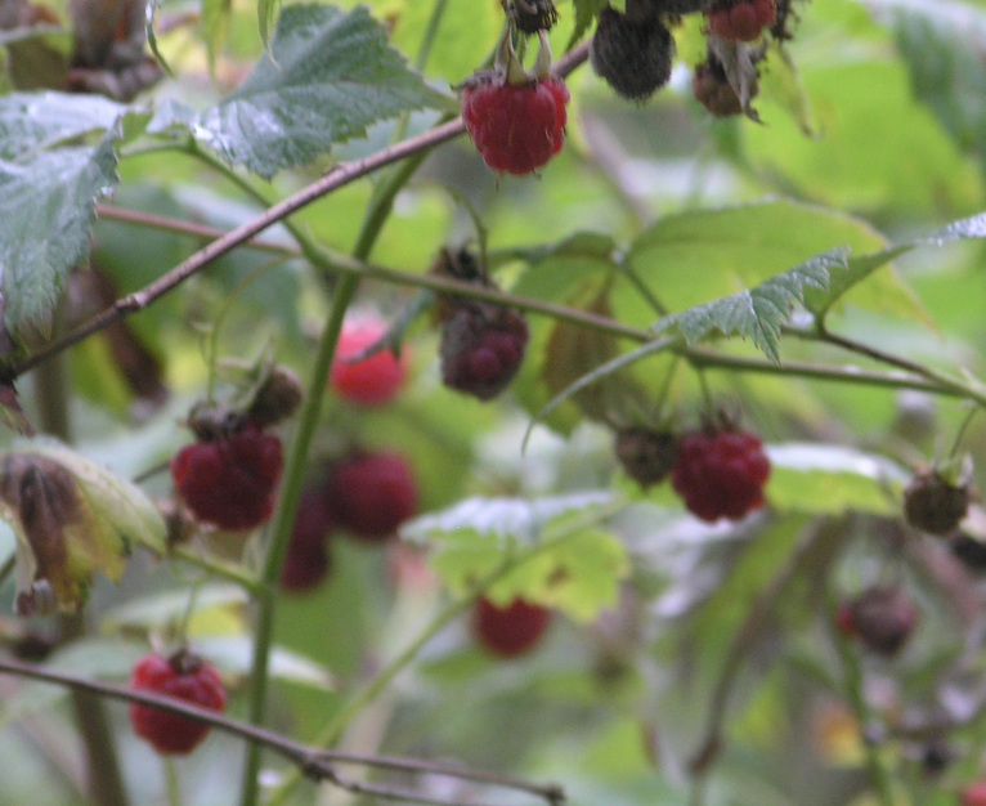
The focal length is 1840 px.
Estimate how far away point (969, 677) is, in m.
0.403
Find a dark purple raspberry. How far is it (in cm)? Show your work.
Pixel: (482, 349)
Edges: (458, 390), (507, 308)
Span in the image = √((507 - 458)² + (390 - 308)²) = 96 px
True span ≈ 1.4 cm
Distance = focal length · true span / span in the image = 1840 · 1.4 / 96 = 26.8 cm
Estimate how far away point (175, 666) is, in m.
0.292
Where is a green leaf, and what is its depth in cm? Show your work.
Pixel: (533, 549)
Edges: (402, 531), (628, 567)
Span in the image = √((628 - 402)² + (567 - 531)²) = 229 px
True span ≈ 4.5 cm
Distance = focal length · true span / span in the image = 1840 · 4.5 / 229 = 36.2 cm
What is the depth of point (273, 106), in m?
0.245
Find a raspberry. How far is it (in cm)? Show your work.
Pixel: (231, 478)
Edges: (179, 493), (283, 461)
Span in the image = √((283 - 179)² + (493 - 461)²) = 109 px
True span ≈ 1.6 cm
Distance = focal length · true span / span in the image = 1840 · 1.6 / 109 = 27.0 cm
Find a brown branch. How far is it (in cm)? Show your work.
Pixel: (263, 223)
Edges: (5, 377), (587, 48)
Span in the image = √((587 - 5)² + (377 - 48)²) = 669 px
True span ≈ 8.4 cm
Distance = focal length · true span / span in the image = 1840 · 8.4 / 669 = 23.1 cm
